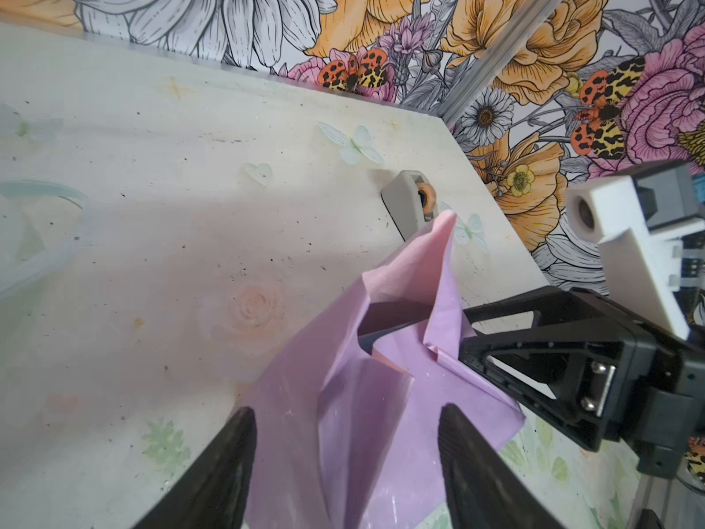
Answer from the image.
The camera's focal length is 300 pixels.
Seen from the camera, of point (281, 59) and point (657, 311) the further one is point (281, 59).
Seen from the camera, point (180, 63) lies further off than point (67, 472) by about 0.195m.
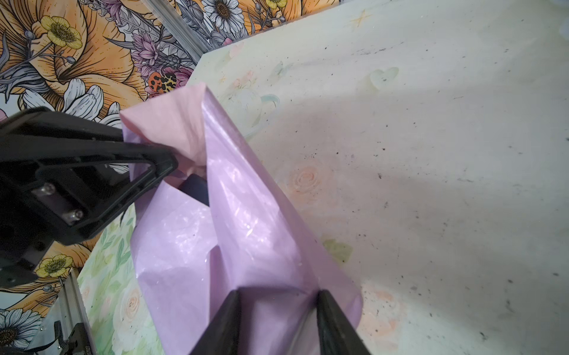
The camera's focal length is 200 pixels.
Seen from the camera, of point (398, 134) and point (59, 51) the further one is point (59, 51).
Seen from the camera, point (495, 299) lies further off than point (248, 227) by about 0.046m.
